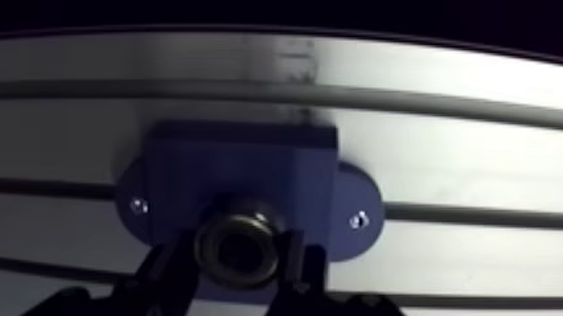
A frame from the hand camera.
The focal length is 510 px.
point x=414, y=147 depth (from camera):
8.1 in
point x=346, y=45 observed depth:
7.6 in
lens-to-point x=202, y=113 distance:
8.2 in
line length point x=370, y=154 to point x=272, y=54:
2.3 in
distance from point x=202, y=113 to point x=414, y=147:
3.5 in
estimated depth of point x=407, y=228:
8.7 in
point x=370, y=154 observed depth:
8.2 in
